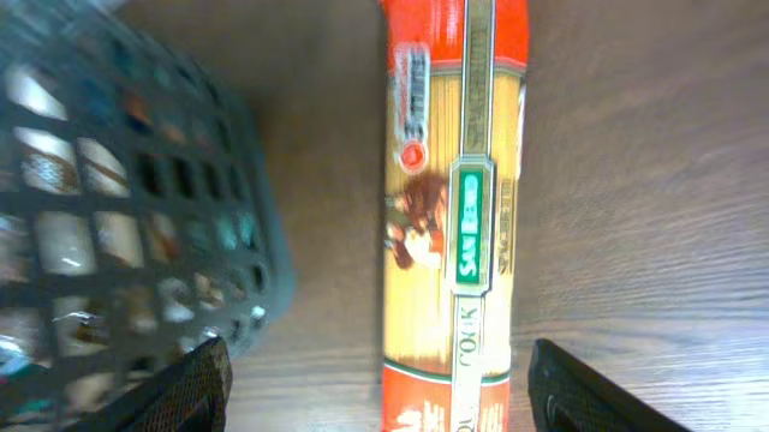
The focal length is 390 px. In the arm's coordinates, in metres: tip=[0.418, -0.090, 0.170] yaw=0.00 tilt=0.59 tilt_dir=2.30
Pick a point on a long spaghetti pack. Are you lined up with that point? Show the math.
Long spaghetti pack: pixel (458, 53)
Where the gripper would land: (481, 275)
Error right in the image ≈ -0.011 m
Error up in the image ≈ 0.124 m
Image right, in the arm's axes = (cos(yaw), sin(yaw)) = (cos(0.00), sin(0.00)) = (1.000, 0.000)
Image up, in the arm's axes = (-sin(yaw), cos(yaw)) = (0.000, 1.000)
Move = error right × image right + error up × image up = -0.011 × (1.000, 0.000) + 0.124 × (0.000, 1.000) = (-0.011, 0.124) m
Goal = tip + move = (0.418, -0.090) + (-0.011, 0.124) = (0.407, 0.034) m
Distance to move = √((-0.011)² + 0.124²) = 0.124 m
Lined up (within 0.02 m)? 0.124 ≥ 0.02, so no
